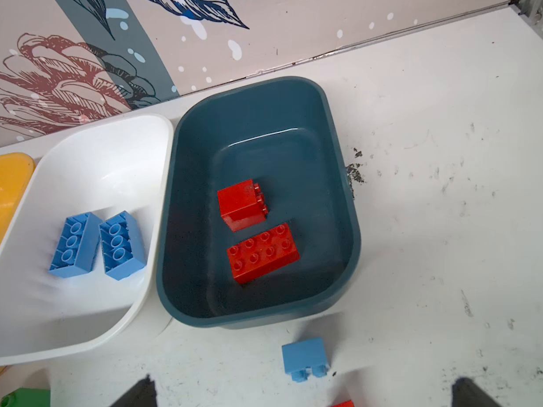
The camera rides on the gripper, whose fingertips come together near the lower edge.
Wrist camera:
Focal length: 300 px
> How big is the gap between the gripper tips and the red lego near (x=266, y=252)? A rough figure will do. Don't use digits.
eighteen centimetres
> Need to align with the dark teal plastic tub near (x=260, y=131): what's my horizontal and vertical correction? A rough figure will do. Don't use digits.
left: five centimetres; up: two centimetres
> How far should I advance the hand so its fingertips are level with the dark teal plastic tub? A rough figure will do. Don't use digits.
thirty-two centimetres
